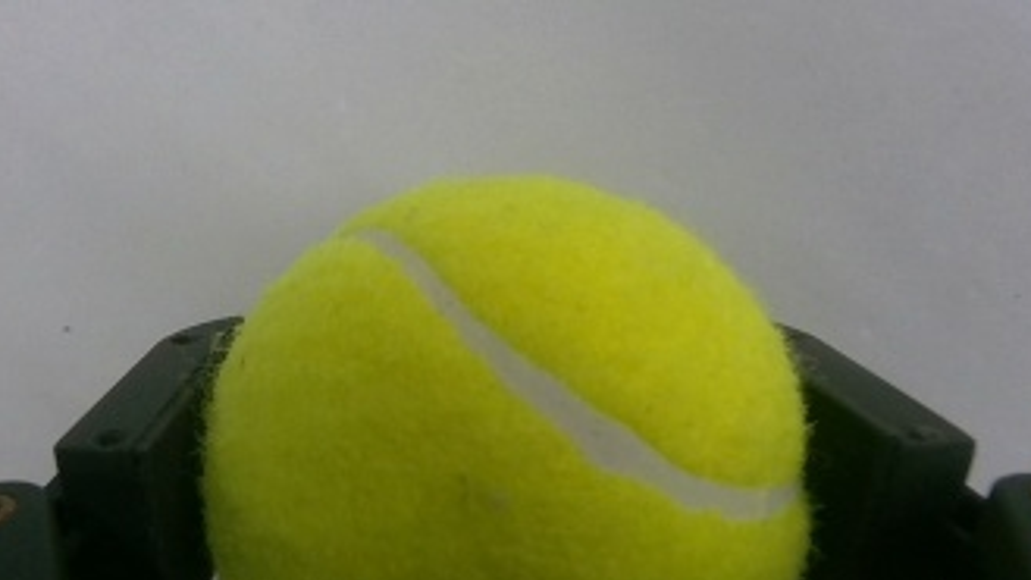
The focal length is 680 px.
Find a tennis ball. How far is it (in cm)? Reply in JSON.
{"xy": [509, 427], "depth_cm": 6.2}
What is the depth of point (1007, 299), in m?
0.115
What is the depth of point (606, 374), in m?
0.063
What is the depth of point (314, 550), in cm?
6.6
